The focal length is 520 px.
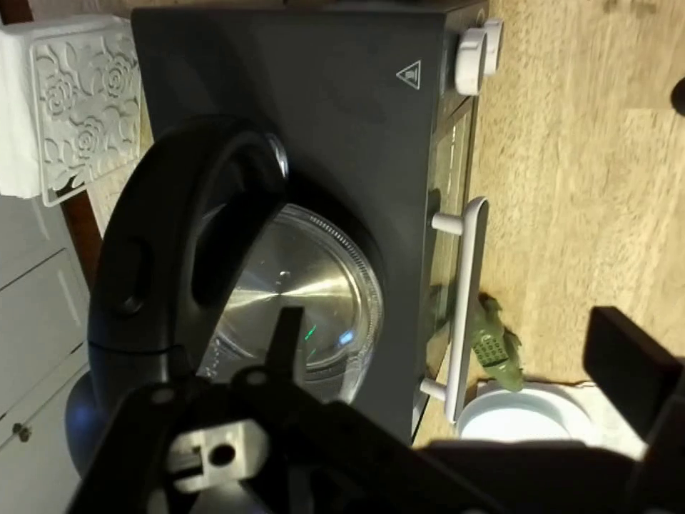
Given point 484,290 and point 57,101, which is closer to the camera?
point 57,101

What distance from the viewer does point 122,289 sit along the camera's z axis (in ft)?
0.67

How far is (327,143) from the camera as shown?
13.56 inches

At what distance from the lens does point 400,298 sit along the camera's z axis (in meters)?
0.39

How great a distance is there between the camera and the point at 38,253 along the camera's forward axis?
1.59m

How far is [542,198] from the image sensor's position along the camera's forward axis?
52.4cm

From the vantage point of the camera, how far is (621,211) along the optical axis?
0.51m

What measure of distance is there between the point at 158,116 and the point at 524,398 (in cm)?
50.2

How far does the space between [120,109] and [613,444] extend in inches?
27.07

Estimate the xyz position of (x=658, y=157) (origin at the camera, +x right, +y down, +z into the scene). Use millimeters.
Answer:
(292, -92, 481)

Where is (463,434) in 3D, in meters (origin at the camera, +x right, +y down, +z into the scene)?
(0.150, 0.219, 0.643)

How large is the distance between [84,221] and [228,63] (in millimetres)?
1551

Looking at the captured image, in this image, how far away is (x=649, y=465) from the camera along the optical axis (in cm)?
8.0

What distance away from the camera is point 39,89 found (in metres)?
0.44

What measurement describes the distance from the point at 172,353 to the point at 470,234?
0.21 meters

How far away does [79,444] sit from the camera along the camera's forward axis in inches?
9.59

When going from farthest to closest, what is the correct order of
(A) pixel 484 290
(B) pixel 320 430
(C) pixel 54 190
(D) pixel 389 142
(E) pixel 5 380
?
(E) pixel 5 380 → (A) pixel 484 290 → (C) pixel 54 190 → (D) pixel 389 142 → (B) pixel 320 430

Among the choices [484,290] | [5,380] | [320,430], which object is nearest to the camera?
[320,430]

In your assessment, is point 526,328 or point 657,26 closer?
point 657,26

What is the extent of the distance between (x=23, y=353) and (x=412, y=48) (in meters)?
1.68

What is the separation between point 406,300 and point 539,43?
26.7 centimetres

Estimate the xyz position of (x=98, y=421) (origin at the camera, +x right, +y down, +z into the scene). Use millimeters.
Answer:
(-108, 73, 233)

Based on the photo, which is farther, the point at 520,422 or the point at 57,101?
the point at 520,422
